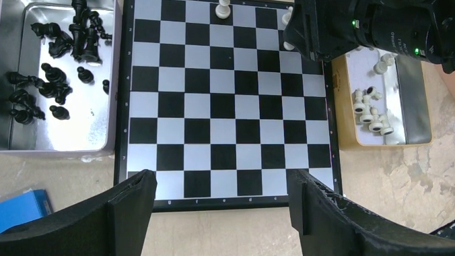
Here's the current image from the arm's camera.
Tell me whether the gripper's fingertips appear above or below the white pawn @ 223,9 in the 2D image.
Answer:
Below
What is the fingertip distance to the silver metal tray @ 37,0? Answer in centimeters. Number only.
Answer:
35.7
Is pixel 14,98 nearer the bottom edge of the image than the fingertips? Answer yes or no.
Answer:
No
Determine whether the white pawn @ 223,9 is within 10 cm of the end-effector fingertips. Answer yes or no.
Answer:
No
